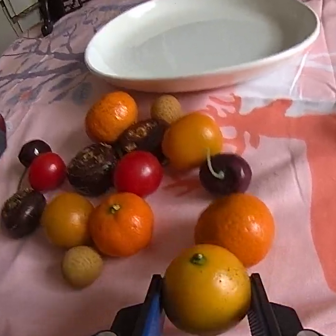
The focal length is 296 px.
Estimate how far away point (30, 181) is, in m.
0.20
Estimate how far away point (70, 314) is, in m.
0.15
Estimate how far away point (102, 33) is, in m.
0.30
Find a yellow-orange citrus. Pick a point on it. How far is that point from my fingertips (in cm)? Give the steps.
Where the fingertips would meet: pixel (210, 290), depth: about 12.9 cm
Yellow-orange citrus: pixel (207, 295), depth: about 9.6 cm
Ahead = object depth - fingertip depth = 9.6 - 12.9 = -3.3 cm
Right of the fingertips: about -0.1 cm
Down from the fingertips: about -0.7 cm
Straight-line distance = sqrt(ahead^2 + right^2 + down^2) = sqrt((-3.3)^2 + (-0.1)^2 + (-0.7)^2) = 3.4 cm
